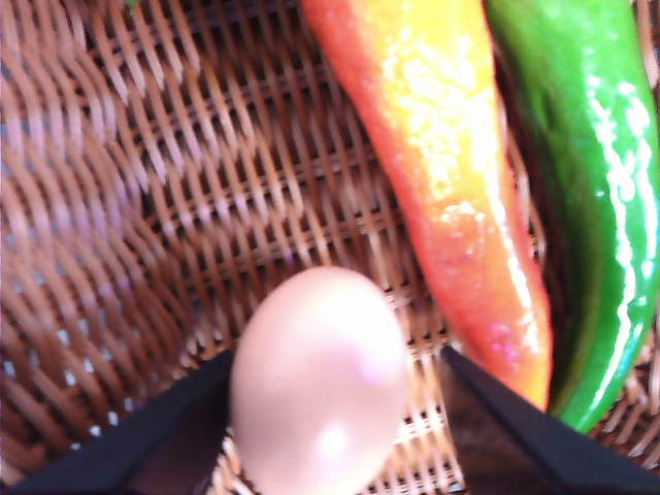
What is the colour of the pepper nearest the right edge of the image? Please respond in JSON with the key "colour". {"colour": "green"}
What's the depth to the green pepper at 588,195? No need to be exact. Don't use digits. Twelve centimetres
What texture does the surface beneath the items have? A woven wicker texture
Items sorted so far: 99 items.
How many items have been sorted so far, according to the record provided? 99 items
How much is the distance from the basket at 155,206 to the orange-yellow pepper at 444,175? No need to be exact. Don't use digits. Eight centimetres
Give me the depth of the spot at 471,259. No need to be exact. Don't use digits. Twelve centimetres
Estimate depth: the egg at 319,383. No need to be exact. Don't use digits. Ten centimetres
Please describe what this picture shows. The picture shows a gripper's dark fingers positioned around an egg in a wicker basket that also holds two long peppers.
